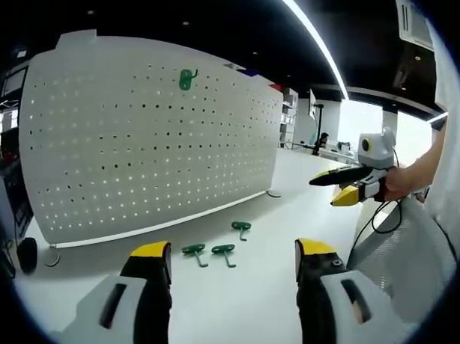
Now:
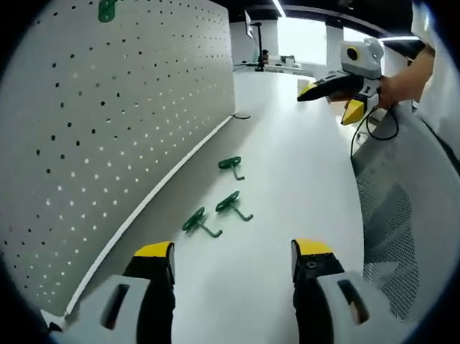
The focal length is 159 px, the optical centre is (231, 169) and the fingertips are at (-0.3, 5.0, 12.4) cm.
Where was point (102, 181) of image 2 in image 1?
[134, 196]
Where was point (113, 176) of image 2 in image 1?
[143, 197]
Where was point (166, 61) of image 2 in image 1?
[221, 133]
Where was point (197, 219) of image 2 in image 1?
[195, 250]
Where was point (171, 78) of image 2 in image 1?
[221, 147]
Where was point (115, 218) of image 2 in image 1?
[130, 224]
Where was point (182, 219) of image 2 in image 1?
[184, 244]
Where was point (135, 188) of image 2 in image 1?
[155, 214]
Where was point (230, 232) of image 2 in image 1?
[214, 268]
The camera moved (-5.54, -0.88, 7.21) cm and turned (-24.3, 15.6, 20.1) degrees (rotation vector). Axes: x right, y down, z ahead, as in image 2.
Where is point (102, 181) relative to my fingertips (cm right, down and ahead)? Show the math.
In image 1: (134, 196)
Lens distortion: too large to triangulate
Depth by eye: about 15.8 cm
Right of the camera: about -17.1 cm
Down from the camera: about 1.6 cm
From the fingertips = (right, down, depth) - fingertips = (-17.1, 1.6, 15.8) - (-0.3, 5.0, 12.4) = (-16.8, -3.4, 3.4) cm
Would the fingertips close on that exact spot? no
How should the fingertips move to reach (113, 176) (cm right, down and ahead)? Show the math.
In image 1: (143, 197)
Lens distortion: too large to triangulate
Depth by eye: about 17.6 cm
Right of the camera: about -16.5 cm
Down from the camera: about 0.9 cm
From the fingertips = (right, down, depth) - fingertips = (-16.5, 0.9, 17.6) - (-0.3, 5.0, 12.4) = (-16.2, -4.1, 5.2) cm
Would the fingertips close on that exact spot? no
